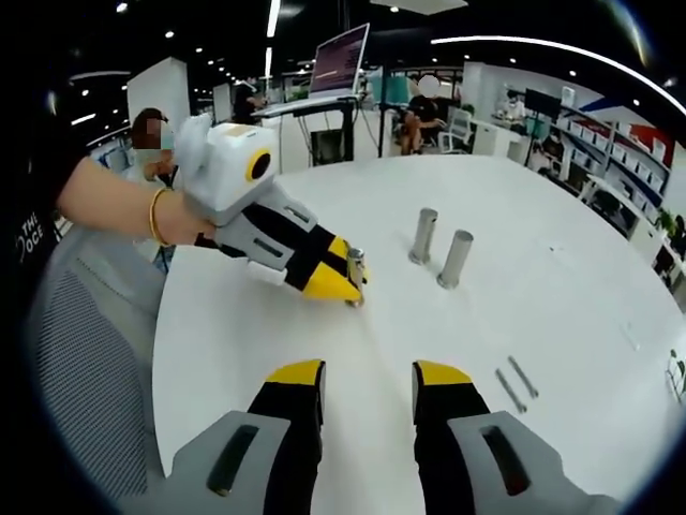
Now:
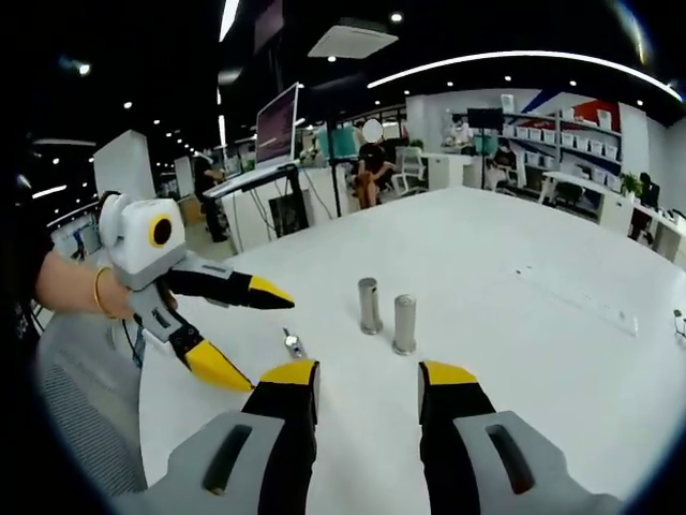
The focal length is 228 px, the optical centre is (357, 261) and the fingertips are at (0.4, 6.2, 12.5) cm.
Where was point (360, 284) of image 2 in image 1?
[422, 213]
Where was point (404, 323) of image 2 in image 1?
[456, 258]
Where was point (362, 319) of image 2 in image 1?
[414, 247]
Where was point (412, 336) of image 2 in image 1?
[458, 272]
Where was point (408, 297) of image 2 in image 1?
[468, 233]
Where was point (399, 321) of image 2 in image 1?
[453, 254]
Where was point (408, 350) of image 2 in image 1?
[452, 284]
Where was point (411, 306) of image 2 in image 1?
[468, 242]
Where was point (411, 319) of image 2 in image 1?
[463, 255]
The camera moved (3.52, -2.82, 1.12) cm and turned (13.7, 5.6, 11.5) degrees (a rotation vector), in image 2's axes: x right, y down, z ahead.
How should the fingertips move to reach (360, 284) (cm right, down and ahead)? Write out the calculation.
Match in image 1: (422, 213)
Lens distortion: too large to triangulate
Depth by eye ≈ 22.6 cm
Right of the camera = (x - centre x) * depth / focal length = (360 - 357) * 22.6 / 228 = 0.3 cm
Down from the camera = (y - centre y) * depth / focal length = (284 - 261) * 22.6 / 228 = 2.3 cm
Offset = (right, down, depth) - fingertips = (0.3, 2.3, 22.6) - (0.4, 6.2, 12.5) = (-0.1, -3.9, 10.1) cm
Would the fingertips close on that exact spot? no
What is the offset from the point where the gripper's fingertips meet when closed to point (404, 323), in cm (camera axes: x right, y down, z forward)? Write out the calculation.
Match in image 1: (456, 258)
Lens distortion: too large to triangulate
Depth by eye ≈ 19.5 cm
Right of the camera ≈ 4.2 cm
Down from the camera ≈ 5.6 cm
Offset = (right, down, depth) - fingertips = (4.2, 5.6, 19.5) - (0.4, 6.2, 12.5) = (3.8, -0.6, 7.0) cm
Would the fingertips close on that exact spot? no
